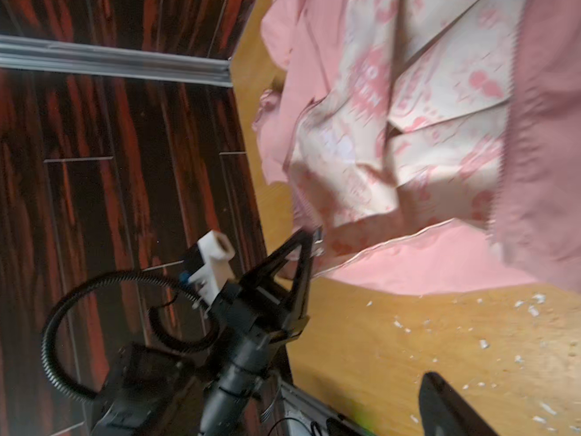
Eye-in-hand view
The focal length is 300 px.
Operator: From this vantage point, how far off is pixel x=262, y=348? No need to be exact. Reply in plain English.
Robot: Somewhere near 257 mm.
Operator: How far does pixel x=576, y=393 lie from the point of view of this shot? No need to be exact. Reply in plain English.
Robot: Depth: 205 mm.
Operator: From where this photo was taken, how far away is pixel x=512, y=297? No need to be exact. Reply in plain English.
Robot: It's 236 mm away.
Operator: Pixel x=64, y=37 is how far from pixel x=503, y=281? No need to be exact. Reply in plain English.
Robot: The distance is about 797 mm.
Operator: So how far away from us is pixel x=64, y=37 in this picture? No need to be exact. Reply in plain English.
Robot: It's roughly 596 mm from the lens.
Operator: I wonder if pixel x=428, y=327 is further away from the camera than pixel x=226, y=75.
Robot: No
